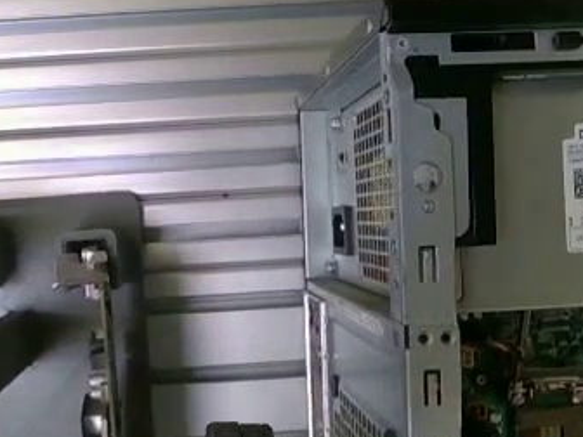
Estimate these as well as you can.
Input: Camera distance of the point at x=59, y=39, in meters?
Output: 0.364 m.
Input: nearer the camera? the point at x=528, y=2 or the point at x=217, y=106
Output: The point at x=528, y=2.
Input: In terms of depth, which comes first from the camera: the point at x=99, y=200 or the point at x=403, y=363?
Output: The point at x=403, y=363.
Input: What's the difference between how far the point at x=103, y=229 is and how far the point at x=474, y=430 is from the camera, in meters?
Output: 0.122 m.
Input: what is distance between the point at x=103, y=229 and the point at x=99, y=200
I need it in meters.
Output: 0.016 m.
